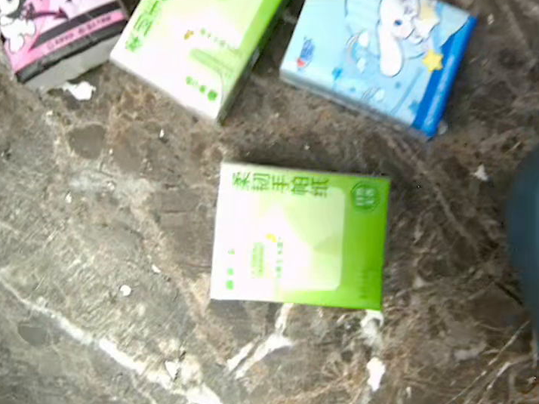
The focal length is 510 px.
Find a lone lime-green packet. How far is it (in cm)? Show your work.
Pixel: (300, 235)
Edge pixels: (213, 230), (385, 242)
Size in pixels = √((385 - 213)² + (242 - 230)²) = 172 px
True size ≈ 7.2 cm
Depth = focal length × true size / size in pixels = 510 × 7.2 / 172 = 21.3 cm
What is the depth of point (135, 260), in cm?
23.7
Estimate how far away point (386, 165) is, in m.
0.243
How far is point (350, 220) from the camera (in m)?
0.215
